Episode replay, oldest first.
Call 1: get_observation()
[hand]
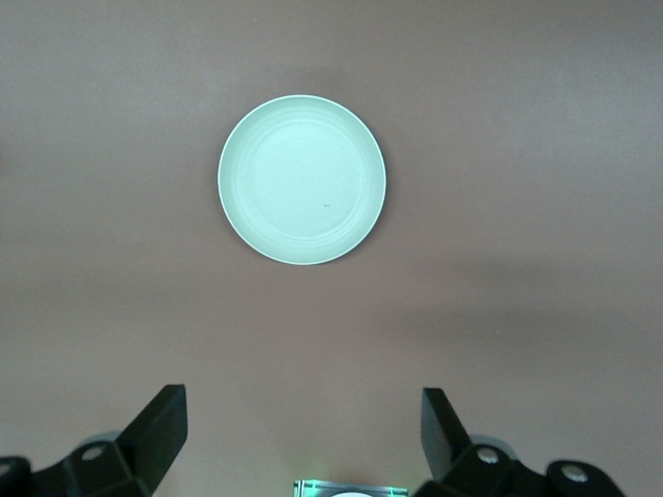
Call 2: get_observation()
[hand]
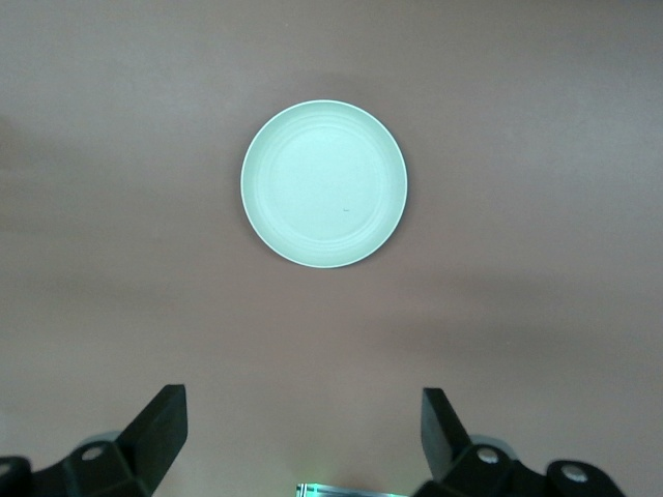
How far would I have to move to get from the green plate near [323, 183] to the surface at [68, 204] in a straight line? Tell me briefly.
Close to 37.9 cm.
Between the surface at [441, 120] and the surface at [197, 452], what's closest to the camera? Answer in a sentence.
The surface at [441, 120] is closer to the camera.
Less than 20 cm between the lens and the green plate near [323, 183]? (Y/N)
N
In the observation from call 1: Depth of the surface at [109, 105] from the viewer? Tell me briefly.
Looks like 54.8 cm.
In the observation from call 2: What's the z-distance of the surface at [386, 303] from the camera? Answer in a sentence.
Its depth is about 60.0 cm.
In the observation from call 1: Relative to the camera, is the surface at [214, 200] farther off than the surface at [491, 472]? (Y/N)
Y
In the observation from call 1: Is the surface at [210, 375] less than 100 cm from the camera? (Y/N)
Y
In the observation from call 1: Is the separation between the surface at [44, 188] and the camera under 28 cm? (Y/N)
N
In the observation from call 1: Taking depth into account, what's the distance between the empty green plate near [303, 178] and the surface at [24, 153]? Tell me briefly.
Roughly 40.1 cm.
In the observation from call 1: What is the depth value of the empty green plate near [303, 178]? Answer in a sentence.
It's roughly 55.6 cm from the lens.
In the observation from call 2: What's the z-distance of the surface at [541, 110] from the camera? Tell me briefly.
53.8 cm or so.
